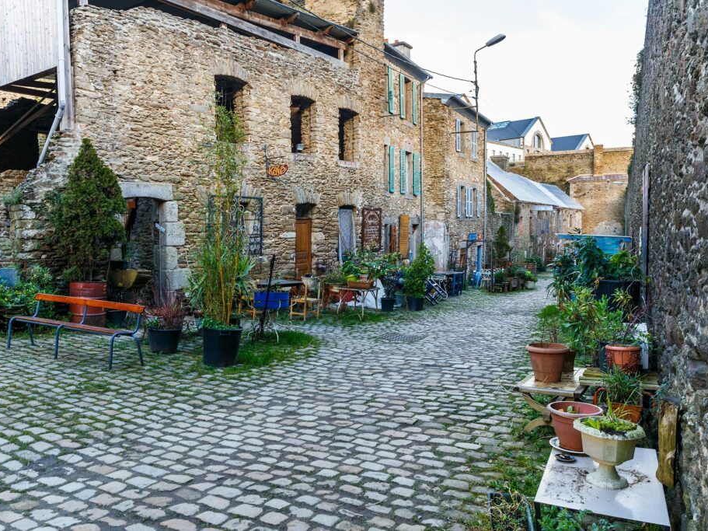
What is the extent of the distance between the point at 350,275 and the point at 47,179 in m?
5.88

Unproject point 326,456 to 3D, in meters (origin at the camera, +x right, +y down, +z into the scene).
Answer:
(-0.20, 1.38, 4.18)

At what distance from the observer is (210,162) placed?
11038mm

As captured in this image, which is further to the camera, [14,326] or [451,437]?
[14,326]

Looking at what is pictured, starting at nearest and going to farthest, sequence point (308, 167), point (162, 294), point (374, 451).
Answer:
point (374, 451) < point (162, 294) < point (308, 167)

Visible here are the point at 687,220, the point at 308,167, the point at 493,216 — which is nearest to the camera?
the point at 687,220

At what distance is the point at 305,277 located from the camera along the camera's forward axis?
39.3 feet

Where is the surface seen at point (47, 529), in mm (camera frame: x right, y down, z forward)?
(-1655, 1424, 3094)

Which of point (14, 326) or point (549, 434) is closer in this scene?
point (549, 434)

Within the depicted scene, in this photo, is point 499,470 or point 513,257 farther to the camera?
point 513,257

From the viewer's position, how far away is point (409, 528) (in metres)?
3.17

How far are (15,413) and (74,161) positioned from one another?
5218mm

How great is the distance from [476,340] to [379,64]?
10.1 meters

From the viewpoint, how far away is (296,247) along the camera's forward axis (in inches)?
538

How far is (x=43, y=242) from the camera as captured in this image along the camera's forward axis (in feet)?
29.8

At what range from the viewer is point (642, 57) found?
10.3 meters

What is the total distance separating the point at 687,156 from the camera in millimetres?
3402

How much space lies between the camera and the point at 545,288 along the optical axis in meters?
19.9

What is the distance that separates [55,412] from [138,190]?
5.86 meters

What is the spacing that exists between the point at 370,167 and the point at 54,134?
868 cm

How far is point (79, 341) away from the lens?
8.05 metres

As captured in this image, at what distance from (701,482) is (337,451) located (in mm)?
2448

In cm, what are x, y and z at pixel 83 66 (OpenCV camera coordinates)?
(-441, -325, 936)
